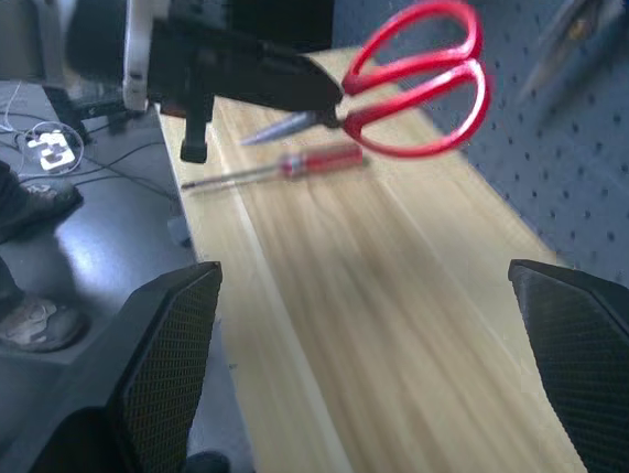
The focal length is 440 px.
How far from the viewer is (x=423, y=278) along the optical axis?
0.372 metres

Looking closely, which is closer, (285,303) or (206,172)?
(285,303)

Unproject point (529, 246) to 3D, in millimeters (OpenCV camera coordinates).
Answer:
(199, 9, 397)

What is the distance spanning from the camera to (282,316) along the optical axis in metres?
0.349

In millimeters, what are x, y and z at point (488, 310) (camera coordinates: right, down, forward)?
(143, 61, 354)

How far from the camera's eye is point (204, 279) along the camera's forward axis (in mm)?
93

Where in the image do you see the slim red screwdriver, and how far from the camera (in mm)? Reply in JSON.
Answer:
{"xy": [278, 170], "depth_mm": 455}

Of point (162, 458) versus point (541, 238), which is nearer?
point (162, 458)

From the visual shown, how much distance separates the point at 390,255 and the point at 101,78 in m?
0.261

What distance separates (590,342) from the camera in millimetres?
73

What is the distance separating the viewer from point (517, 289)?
0.333ft

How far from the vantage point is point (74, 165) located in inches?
52.65

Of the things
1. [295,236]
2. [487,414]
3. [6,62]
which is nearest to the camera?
[6,62]

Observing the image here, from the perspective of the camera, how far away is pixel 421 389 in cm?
31.2

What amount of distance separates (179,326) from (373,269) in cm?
31.0

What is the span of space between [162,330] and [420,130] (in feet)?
1.578

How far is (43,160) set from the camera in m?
1.308

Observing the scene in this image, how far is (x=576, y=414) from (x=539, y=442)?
26.0 centimetres
